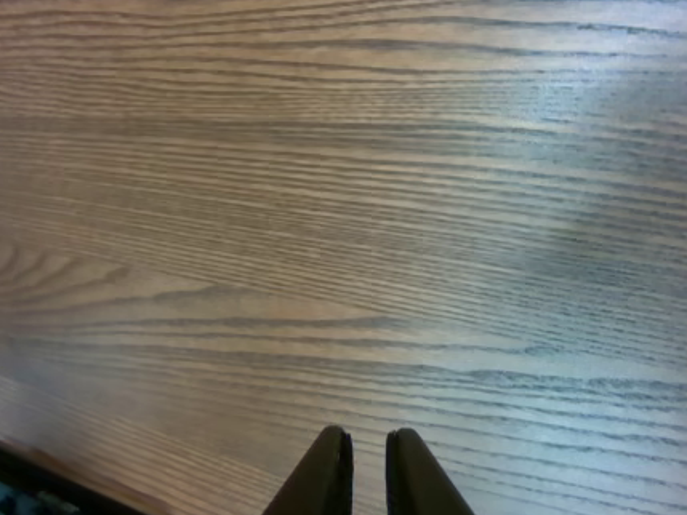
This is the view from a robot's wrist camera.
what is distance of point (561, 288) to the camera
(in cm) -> 20.9 cm.
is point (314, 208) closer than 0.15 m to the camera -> Nope.
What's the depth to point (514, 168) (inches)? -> 8.1 in.
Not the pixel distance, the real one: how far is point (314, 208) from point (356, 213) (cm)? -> 2.3 cm.
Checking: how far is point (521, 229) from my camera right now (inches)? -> 8.3 in.
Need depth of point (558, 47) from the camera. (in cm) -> 18.6 cm.
